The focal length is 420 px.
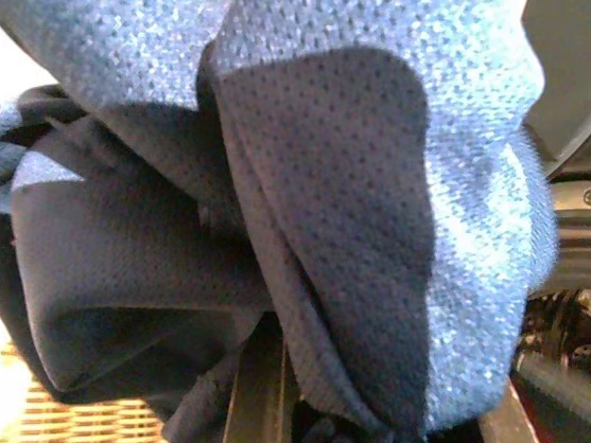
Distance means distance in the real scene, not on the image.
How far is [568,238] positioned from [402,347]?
0.270m

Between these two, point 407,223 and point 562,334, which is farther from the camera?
point 562,334

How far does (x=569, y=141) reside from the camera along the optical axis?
9.09 inches

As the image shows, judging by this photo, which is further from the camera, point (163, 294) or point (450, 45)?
point (163, 294)

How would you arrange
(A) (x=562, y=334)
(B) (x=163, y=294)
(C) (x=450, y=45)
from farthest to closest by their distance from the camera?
(A) (x=562, y=334) > (B) (x=163, y=294) > (C) (x=450, y=45)

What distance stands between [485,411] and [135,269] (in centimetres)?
6.4

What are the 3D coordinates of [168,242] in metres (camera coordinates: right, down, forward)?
(-0.022, 0.004, 0.073)

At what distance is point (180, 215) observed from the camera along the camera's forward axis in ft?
0.243

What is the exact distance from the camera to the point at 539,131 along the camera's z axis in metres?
0.232

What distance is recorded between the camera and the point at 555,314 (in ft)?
0.919

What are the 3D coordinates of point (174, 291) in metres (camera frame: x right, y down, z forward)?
(-0.021, 0.012, 0.073)

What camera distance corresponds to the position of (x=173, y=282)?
0.073 metres

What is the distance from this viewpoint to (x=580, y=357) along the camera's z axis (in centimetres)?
27.5

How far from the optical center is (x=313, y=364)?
0.061 meters

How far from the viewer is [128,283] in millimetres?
73

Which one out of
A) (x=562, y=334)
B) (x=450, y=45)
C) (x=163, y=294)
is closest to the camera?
(x=450, y=45)

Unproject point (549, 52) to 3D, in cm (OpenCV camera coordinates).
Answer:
(13.0, -8.7, 20.7)

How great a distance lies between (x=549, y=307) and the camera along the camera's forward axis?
0.283 m

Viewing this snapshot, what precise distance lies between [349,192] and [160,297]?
1.56 inches

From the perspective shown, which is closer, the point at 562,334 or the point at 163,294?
the point at 163,294
